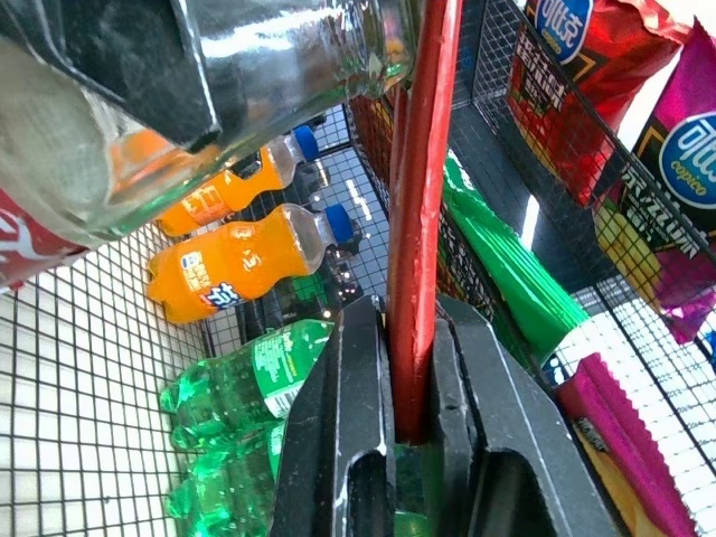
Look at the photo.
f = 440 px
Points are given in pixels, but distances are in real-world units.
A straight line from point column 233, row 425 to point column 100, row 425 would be 84 millimetres long.
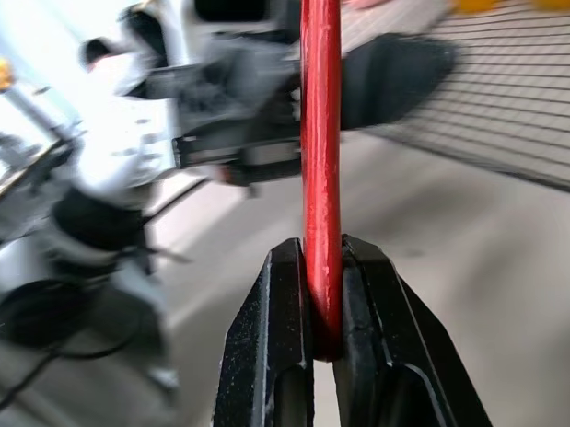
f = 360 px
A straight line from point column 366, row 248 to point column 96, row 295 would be 255 millimetres long.
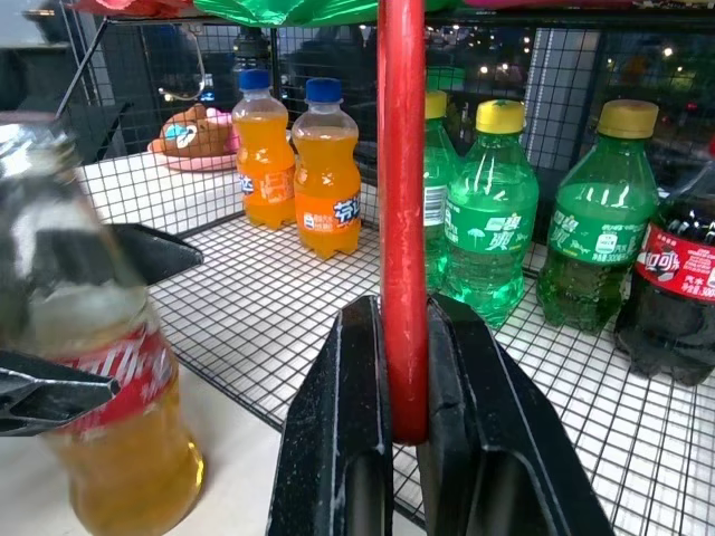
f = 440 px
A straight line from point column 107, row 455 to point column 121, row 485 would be 22 millimetres long.
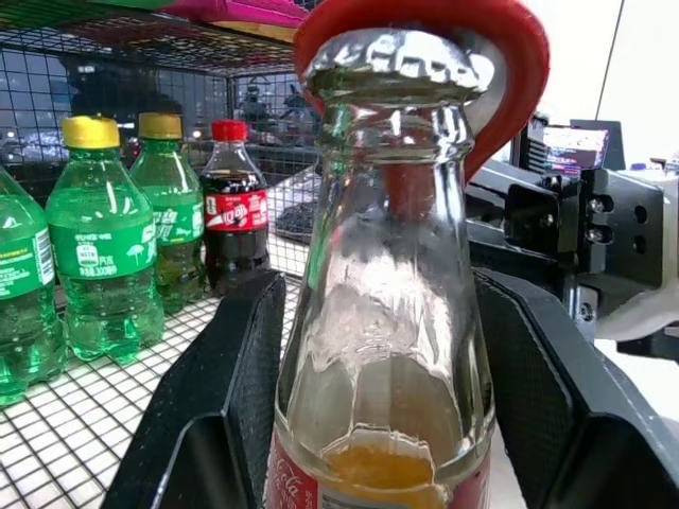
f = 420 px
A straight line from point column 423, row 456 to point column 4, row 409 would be 286 millimetres long.
